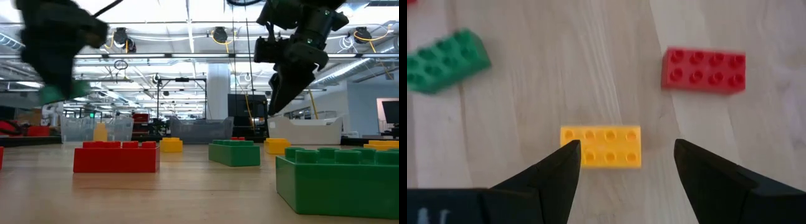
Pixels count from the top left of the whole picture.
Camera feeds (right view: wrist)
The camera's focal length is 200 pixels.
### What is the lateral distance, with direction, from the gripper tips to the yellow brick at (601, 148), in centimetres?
Something like 1.4 centimetres to the left.

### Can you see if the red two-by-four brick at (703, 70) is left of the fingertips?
No

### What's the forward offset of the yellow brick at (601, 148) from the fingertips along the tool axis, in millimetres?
That'd be 39 millimetres.

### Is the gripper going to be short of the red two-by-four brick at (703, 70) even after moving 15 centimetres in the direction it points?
No

